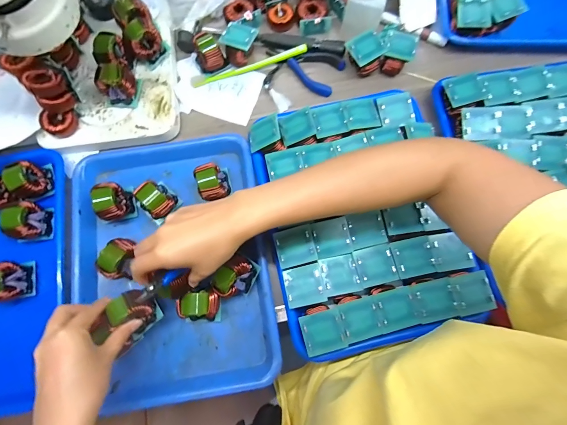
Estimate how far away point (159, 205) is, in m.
0.38
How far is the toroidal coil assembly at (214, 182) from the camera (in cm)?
40.2
